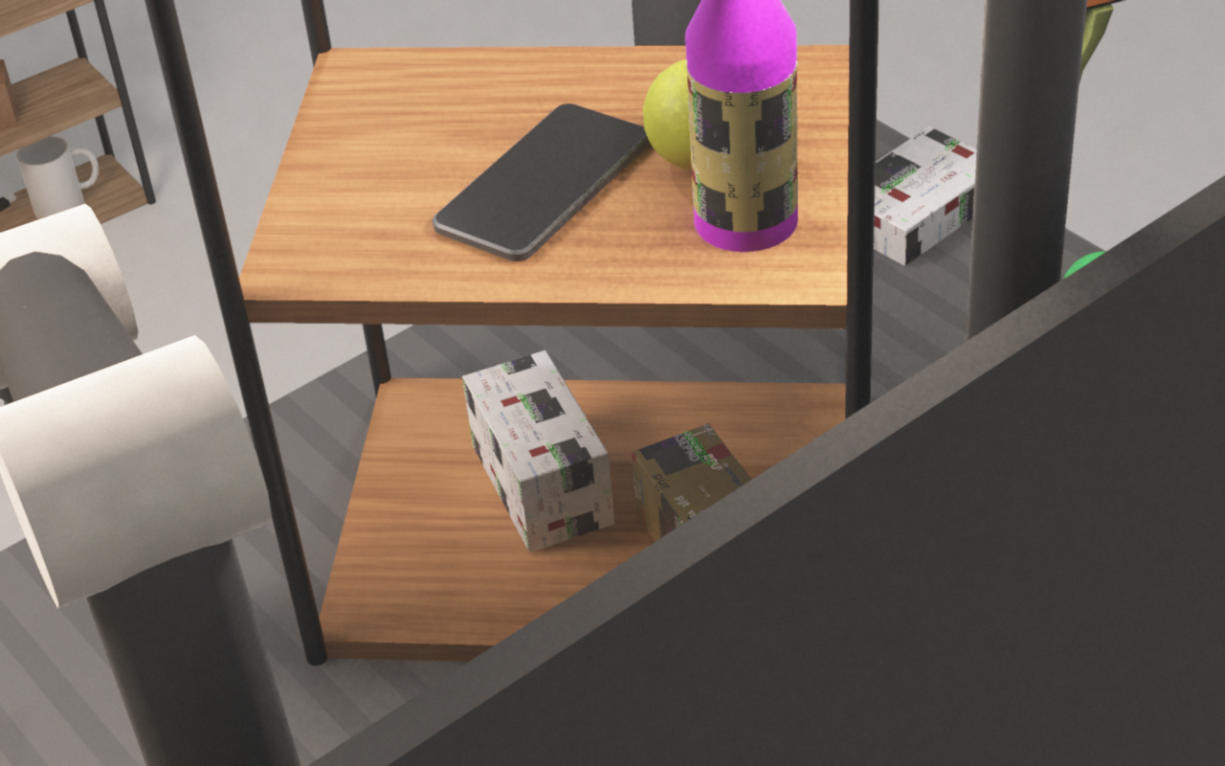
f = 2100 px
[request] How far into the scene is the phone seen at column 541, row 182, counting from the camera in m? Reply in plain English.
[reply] The phone seen at column 541, row 182 sits about 1.28 m away.
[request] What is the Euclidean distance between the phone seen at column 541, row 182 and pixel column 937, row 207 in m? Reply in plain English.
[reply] Straight line: 0.53 m.
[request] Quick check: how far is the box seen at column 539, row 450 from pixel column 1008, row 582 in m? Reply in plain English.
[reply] Somewhere around 0.49 m.
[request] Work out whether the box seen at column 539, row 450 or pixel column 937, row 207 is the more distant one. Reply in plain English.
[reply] I'd go with pixel column 937, row 207.
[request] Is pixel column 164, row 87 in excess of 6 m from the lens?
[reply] No.
